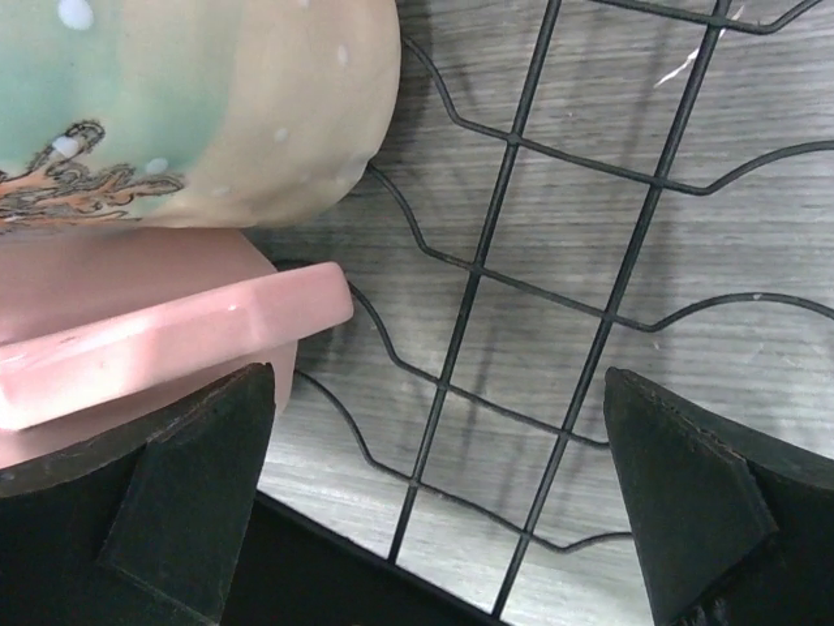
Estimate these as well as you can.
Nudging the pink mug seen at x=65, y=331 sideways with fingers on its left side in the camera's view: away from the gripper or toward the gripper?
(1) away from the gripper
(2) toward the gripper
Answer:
2
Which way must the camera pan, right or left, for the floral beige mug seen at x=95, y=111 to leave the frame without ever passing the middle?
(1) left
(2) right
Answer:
2
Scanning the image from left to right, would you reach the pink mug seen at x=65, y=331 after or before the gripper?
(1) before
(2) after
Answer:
1
